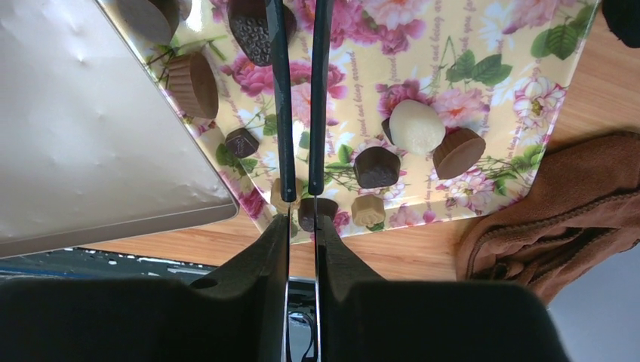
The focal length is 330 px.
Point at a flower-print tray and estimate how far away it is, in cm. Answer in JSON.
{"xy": [476, 56], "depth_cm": 17.4}
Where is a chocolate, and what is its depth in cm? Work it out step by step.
Pixel: (376, 165)
Opposite edges: (354, 167), (399, 167)
Size in pixels = 399 − 354 = 45 px
Actual size ≈ 3.1 cm
Depth = focal length × actual size ÷ size in pixels = 330 × 3.1 ÷ 45 = 22.7 cm
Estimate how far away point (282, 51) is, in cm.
12.2
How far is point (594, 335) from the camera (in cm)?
41.0
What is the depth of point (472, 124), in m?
0.210
